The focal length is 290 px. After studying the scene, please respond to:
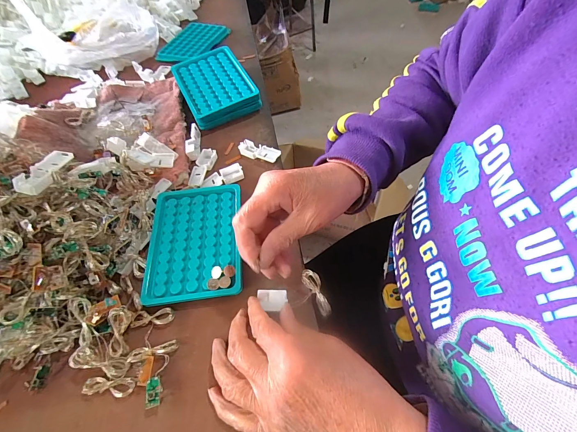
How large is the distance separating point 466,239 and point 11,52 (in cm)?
79.0

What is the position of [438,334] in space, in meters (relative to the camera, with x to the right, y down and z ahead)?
(0.110, 0.087, 0.216)

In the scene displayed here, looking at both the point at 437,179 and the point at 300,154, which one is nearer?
the point at 437,179

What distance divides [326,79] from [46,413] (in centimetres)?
178.8

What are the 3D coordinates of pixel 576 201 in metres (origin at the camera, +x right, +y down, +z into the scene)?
(0.144, -0.007, 0.148)

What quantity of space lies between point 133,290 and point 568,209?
33.2 centimetres

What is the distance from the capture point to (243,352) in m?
0.21

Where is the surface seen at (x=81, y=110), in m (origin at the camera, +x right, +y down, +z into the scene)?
(-0.300, -0.153, 0.426)

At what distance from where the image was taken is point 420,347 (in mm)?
255

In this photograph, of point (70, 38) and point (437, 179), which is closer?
point (437, 179)

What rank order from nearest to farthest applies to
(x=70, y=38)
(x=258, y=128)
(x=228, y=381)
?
(x=228, y=381) → (x=258, y=128) → (x=70, y=38)

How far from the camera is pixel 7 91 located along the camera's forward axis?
0.51 meters

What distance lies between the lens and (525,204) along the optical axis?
17.3cm

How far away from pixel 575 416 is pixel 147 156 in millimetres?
421

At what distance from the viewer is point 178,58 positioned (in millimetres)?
525

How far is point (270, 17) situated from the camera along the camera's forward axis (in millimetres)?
1443

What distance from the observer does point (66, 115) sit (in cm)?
41.3

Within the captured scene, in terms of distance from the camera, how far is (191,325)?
0.895ft

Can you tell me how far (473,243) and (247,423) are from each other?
0.20 m

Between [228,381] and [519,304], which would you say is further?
[228,381]

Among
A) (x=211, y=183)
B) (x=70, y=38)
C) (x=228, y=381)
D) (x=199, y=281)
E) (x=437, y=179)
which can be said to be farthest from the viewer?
(x=70, y=38)

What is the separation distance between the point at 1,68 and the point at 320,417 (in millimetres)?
737

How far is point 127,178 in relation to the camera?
0.34m
